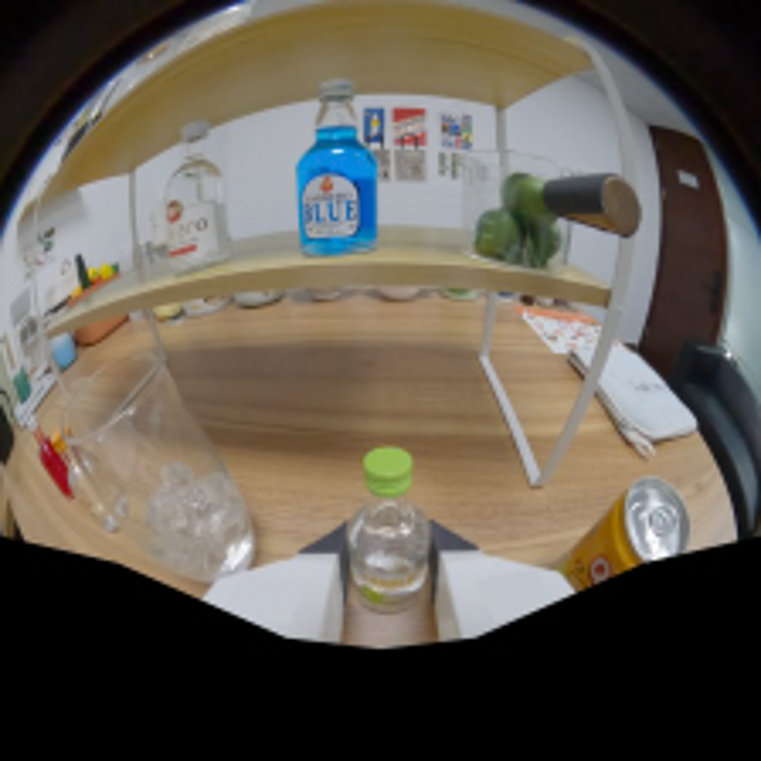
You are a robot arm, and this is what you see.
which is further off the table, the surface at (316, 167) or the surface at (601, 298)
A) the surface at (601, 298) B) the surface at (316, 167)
B)
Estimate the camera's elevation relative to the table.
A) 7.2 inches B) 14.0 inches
A)
